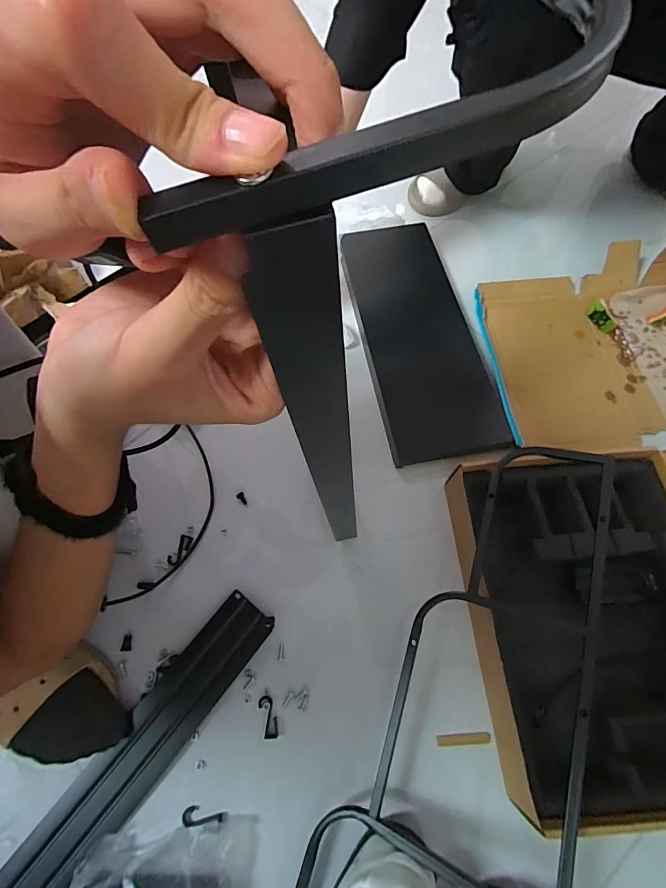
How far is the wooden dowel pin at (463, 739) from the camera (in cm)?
43.9
